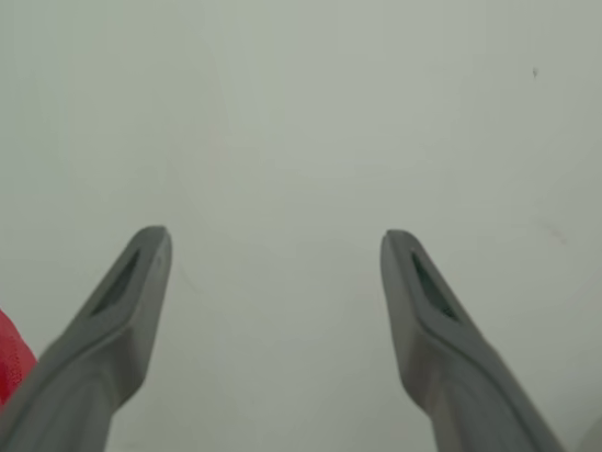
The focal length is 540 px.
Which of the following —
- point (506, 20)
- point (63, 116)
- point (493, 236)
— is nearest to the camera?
point (506, 20)

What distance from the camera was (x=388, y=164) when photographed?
578 mm

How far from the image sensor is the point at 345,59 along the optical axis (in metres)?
0.556

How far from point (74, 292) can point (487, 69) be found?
0.587m

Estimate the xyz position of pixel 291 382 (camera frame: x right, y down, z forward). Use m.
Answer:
(-0.014, 0.198, 0.692)

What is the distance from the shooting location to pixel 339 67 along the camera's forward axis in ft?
1.835

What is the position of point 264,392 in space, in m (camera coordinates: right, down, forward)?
(-0.049, 0.215, 0.705)

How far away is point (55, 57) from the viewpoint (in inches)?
24.92

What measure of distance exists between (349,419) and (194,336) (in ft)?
0.736

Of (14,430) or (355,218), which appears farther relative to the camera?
(355,218)

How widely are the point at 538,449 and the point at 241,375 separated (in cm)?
66.7

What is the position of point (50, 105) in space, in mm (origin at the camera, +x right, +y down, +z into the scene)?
(-313, -150, 654)

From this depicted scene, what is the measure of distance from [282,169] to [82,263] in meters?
0.312

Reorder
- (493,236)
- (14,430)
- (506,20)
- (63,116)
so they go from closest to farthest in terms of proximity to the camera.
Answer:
(14,430)
(506,20)
(493,236)
(63,116)

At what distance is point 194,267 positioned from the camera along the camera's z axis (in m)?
0.672

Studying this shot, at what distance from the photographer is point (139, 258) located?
0.099 m

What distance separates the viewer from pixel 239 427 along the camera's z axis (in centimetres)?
73.2

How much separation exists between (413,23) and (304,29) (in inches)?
4.40

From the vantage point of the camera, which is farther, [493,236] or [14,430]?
[493,236]

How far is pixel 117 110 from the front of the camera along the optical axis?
633mm

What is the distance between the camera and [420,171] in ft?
1.876

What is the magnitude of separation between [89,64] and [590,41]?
1.759 feet

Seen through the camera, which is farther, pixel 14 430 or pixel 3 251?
pixel 3 251
